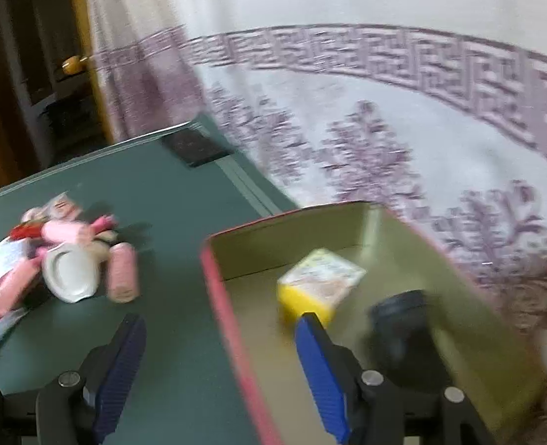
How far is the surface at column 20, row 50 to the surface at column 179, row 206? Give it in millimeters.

approximately 3137 mm

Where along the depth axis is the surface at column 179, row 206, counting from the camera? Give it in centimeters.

approximately 39.3 cm

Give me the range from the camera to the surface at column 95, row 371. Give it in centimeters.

approximately 6.7 cm

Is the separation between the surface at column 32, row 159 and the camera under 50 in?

no

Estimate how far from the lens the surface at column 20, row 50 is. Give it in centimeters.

approximately 179.6 cm

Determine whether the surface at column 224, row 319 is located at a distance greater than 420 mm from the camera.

no

